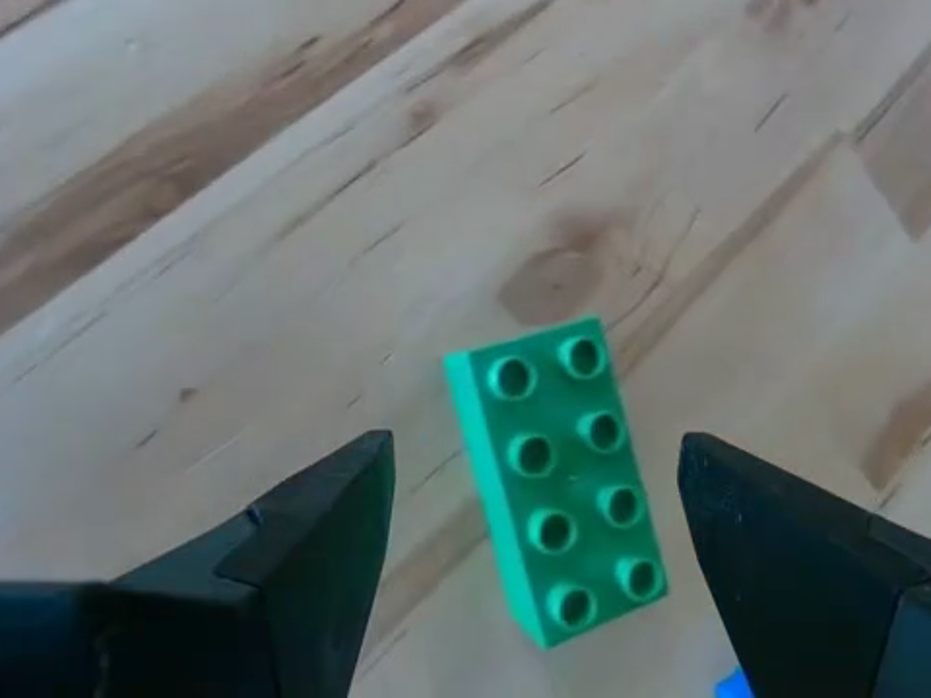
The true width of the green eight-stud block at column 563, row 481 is 0.034 m.
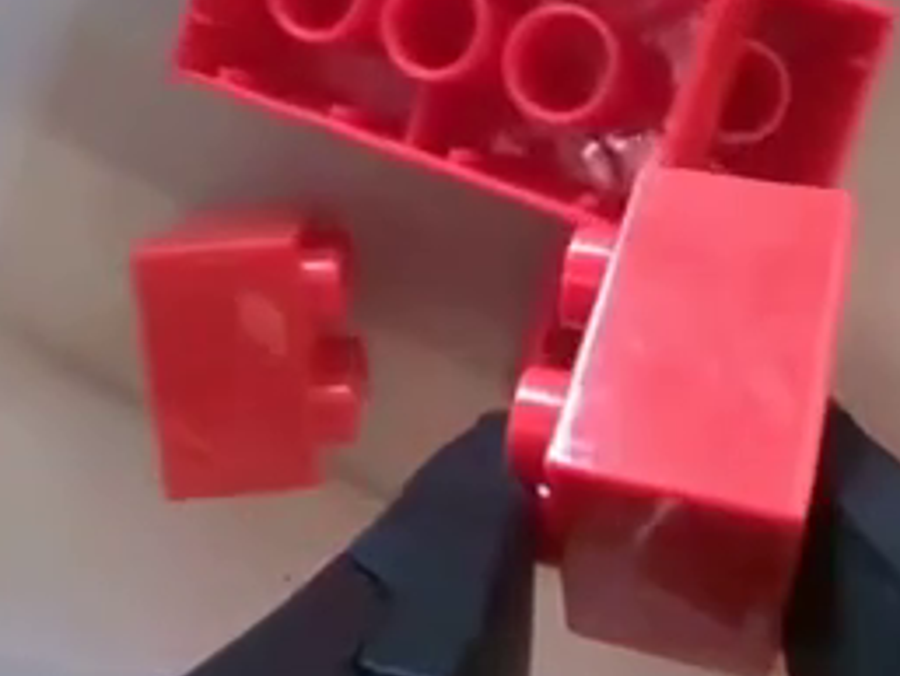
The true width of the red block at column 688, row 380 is 0.023 m.
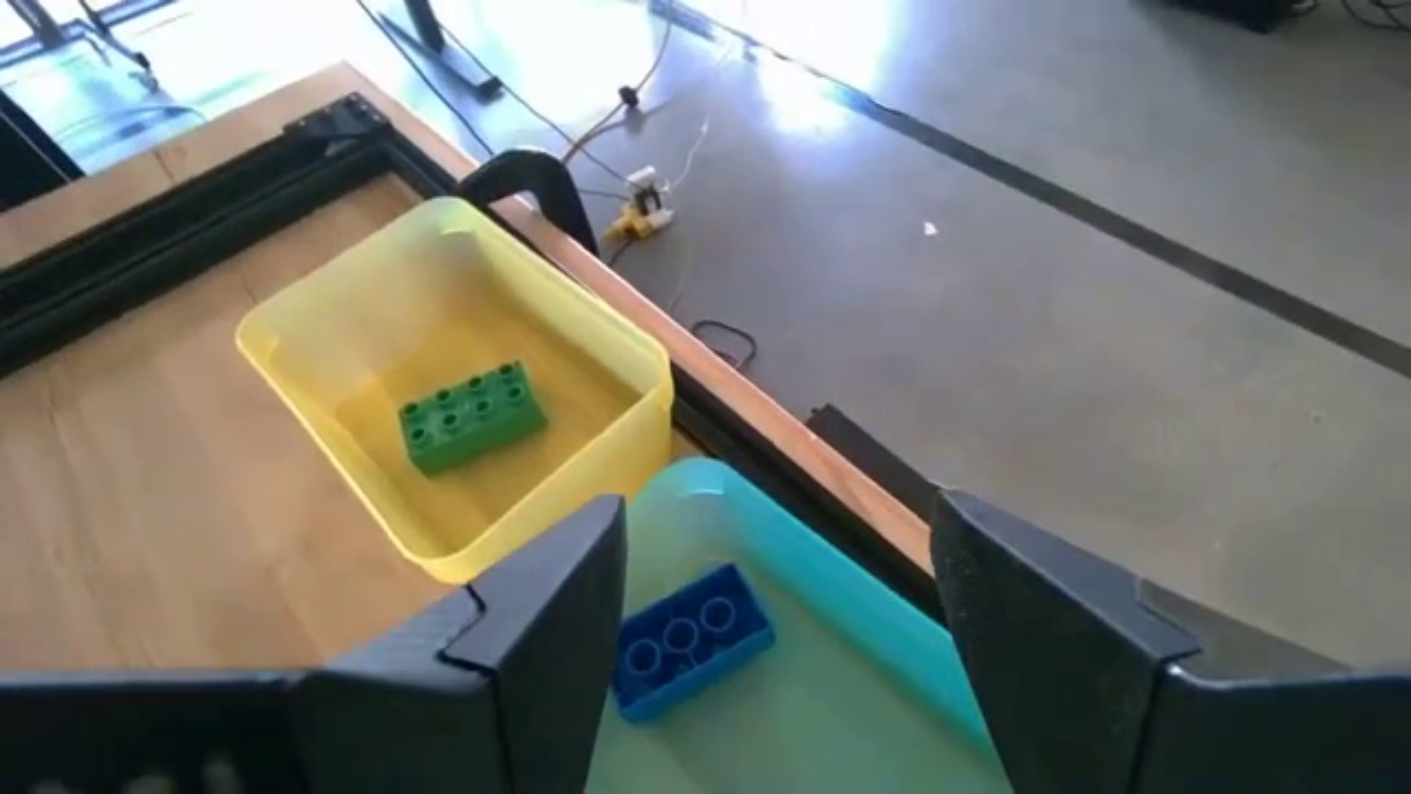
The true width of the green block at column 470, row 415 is 0.038 m.
